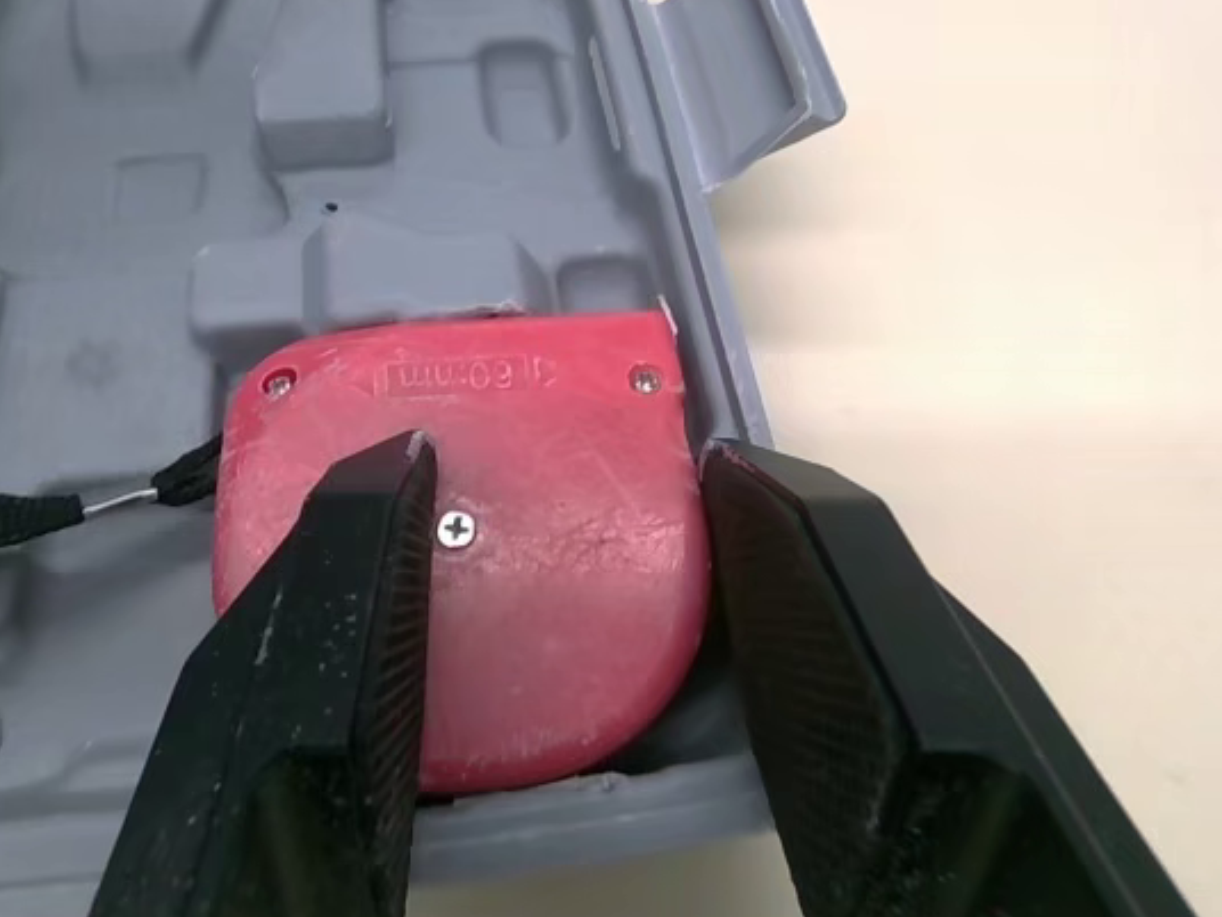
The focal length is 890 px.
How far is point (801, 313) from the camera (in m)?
0.14
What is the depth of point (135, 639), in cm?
10.7
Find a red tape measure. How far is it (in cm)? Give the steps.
Position in the image: (502, 505)
Opposite edges: (450, 319), (469, 791)
Size in pixels = √((469 − 450)² + (791 − 319)²) = 472 px
Actual size ≈ 5.5 cm
Depth = focal length × actual size / size in pixels = 890 × 5.5 / 472 = 10.4 cm
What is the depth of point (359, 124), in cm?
13.7
